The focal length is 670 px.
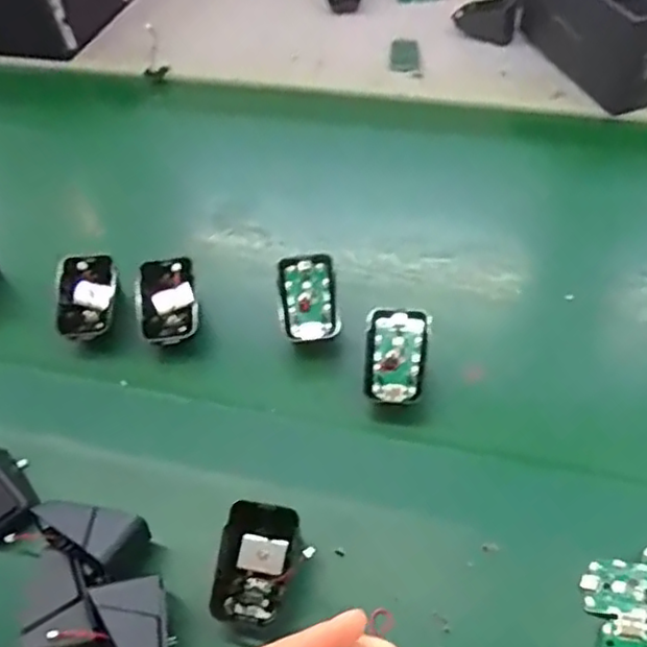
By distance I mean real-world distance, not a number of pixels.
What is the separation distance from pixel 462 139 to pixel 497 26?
0.174m

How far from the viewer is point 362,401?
18.93 inches

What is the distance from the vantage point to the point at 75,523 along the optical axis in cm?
40.0

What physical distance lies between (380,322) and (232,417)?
0.133 metres

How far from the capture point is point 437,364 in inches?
19.13

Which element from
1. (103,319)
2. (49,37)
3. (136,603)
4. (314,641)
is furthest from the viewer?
(49,37)

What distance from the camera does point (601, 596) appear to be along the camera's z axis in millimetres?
353

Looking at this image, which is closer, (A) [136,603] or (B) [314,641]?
(B) [314,641]

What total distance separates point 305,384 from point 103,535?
17.9 centimetres

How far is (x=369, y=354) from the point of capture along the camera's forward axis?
0.477m

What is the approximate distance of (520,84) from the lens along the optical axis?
0.718 metres

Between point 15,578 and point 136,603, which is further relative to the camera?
point 15,578

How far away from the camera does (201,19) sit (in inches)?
36.37

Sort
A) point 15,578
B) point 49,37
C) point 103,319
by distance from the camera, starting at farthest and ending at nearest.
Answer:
1. point 49,37
2. point 103,319
3. point 15,578

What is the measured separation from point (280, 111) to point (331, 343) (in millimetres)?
373

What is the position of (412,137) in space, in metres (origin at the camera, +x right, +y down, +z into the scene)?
(0.094, -0.185, 0.713)

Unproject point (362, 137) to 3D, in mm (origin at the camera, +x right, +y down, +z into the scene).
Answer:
(44, -188, 730)

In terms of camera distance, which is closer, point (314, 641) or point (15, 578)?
point (314, 641)

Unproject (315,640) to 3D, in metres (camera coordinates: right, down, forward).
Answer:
(-0.003, 0.112, 0.223)

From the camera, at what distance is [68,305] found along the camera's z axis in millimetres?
553

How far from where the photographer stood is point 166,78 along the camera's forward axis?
816 millimetres

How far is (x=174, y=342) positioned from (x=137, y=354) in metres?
0.031

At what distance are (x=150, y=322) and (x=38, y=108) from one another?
48.7 centimetres
